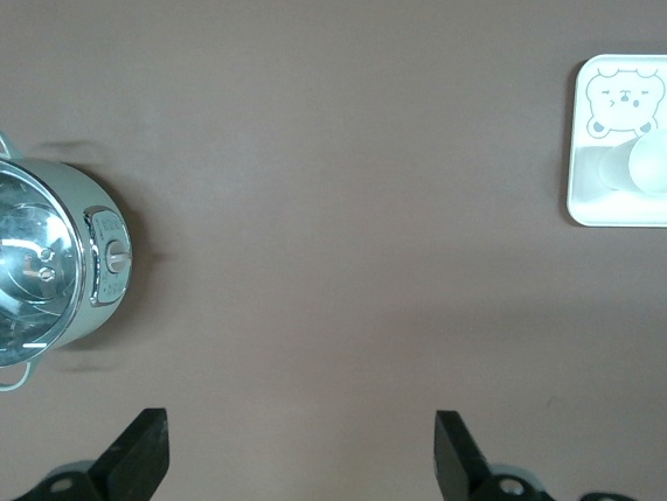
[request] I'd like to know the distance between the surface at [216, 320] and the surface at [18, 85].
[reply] 16.4 inches.
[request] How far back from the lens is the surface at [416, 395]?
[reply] 25.5 inches.
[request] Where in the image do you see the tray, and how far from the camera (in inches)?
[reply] [606, 207], 24.1 inches
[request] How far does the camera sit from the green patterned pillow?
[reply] Not in frame.
